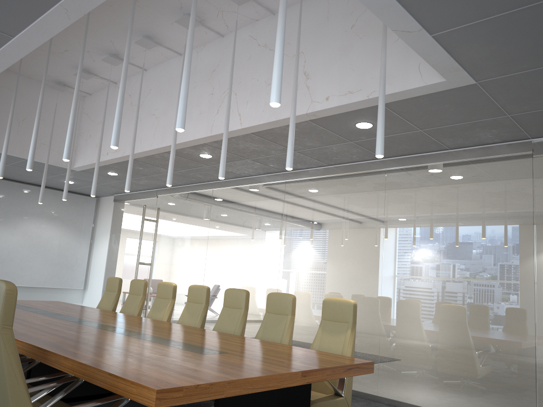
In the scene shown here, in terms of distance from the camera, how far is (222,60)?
6.74 meters

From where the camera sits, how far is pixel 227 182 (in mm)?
9496

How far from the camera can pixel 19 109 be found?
345 inches

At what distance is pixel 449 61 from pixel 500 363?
12.2ft

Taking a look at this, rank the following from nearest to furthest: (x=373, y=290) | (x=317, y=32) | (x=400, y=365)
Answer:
(x=317, y=32)
(x=400, y=365)
(x=373, y=290)

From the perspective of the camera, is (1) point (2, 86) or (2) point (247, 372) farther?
(1) point (2, 86)

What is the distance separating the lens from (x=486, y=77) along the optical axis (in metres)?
4.27

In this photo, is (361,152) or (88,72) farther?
(88,72)

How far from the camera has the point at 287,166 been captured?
462 centimetres

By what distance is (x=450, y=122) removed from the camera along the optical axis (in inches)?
214

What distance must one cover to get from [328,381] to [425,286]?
2.48m

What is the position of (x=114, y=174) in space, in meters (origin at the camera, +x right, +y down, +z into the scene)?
(-3.26, -0.60, 9.75)

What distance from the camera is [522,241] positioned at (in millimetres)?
5684

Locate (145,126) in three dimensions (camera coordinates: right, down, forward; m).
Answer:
(-2.12, -1.28, 7.88)

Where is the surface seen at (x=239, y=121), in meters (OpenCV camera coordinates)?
(-0.43, -1.09, 6.26)

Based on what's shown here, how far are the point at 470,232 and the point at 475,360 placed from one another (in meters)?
1.59

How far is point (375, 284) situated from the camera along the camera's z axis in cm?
690

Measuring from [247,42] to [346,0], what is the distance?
1.59 m

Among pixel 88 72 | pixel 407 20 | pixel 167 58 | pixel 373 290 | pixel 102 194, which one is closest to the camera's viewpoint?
pixel 407 20

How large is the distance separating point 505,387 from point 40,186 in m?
11.2

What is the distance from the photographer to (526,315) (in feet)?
18.1

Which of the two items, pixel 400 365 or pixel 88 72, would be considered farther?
pixel 88 72

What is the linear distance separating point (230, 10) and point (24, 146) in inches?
200
